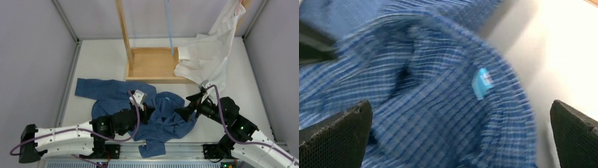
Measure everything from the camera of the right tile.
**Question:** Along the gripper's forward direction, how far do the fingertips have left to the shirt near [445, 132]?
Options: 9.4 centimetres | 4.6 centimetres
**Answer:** 4.6 centimetres

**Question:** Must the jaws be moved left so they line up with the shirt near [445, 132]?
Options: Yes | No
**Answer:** Yes

